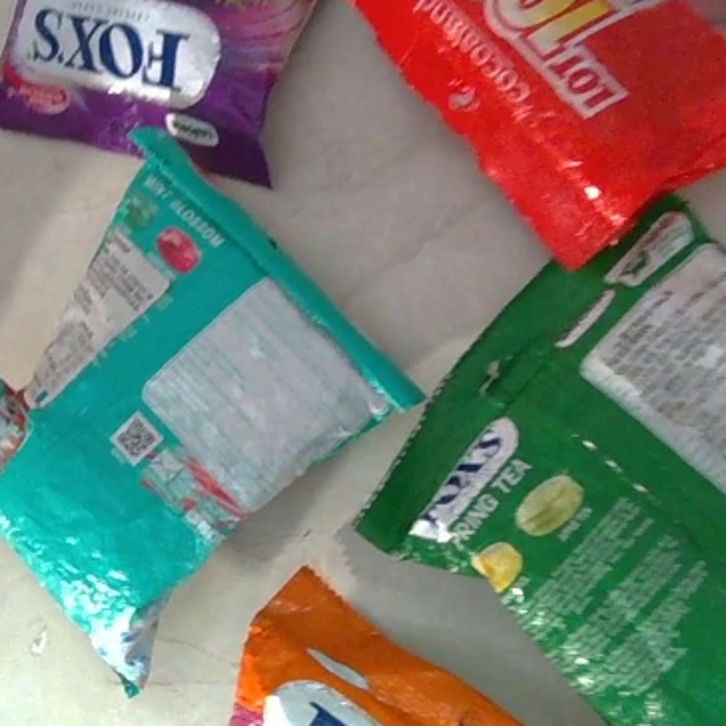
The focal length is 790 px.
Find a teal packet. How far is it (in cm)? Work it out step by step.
Position in the image: (202, 373)
Opposite edges: (9, 541), (286, 257)
Apparent size = sqrt((286 - 9)^2 + (541 - 257)^2) = 397 px
Actual size ≈ 12.6 cm
Depth = focal length * actual size / apparent size = 790 * 12.6 / 397 = 25.1 cm
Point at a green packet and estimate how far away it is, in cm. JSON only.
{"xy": [655, 431], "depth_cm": 20.3}
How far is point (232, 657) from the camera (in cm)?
26.6
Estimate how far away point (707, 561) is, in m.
0.190
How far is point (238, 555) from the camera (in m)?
0.270
